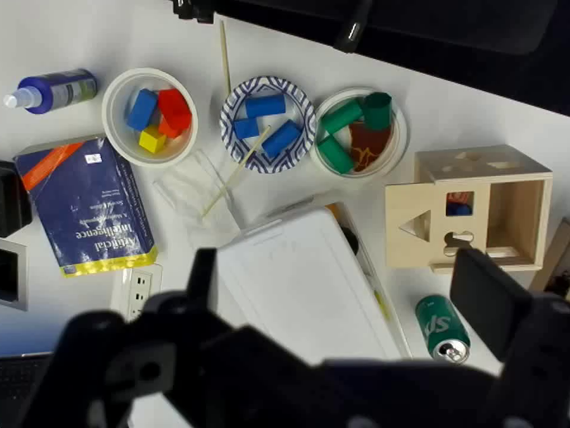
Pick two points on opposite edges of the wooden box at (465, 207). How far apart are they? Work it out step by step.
Actual size ≈ 21.2 cm
Edge pixels: (384, 206), (548, 210)
Size in the image = sqrt((548 - 384)^2 + (210 - 206)^2) = 164 px
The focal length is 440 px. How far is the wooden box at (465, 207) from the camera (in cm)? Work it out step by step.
Depth = focal length * actual size / size in the image = 440 * 21.2 / 164 = 56.9 cm
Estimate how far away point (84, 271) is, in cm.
80.3
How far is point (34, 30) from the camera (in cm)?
69.8
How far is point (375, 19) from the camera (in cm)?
49.8
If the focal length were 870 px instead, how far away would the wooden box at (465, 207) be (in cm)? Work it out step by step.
Depth = focal length * actual size / size in the image = 870 * 21.2 / 164 = 112.5 cm
